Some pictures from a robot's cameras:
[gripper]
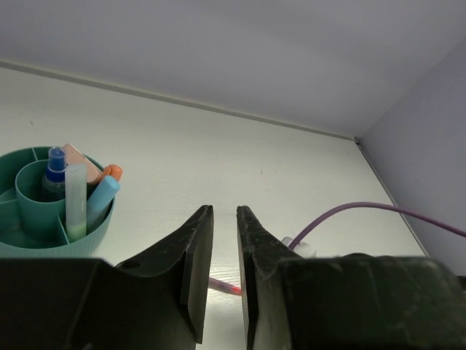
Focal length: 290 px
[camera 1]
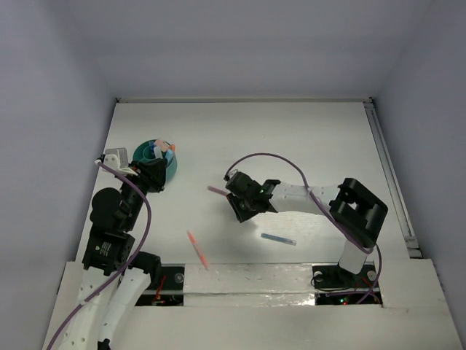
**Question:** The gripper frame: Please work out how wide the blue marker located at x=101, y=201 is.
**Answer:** about 24 millimeters

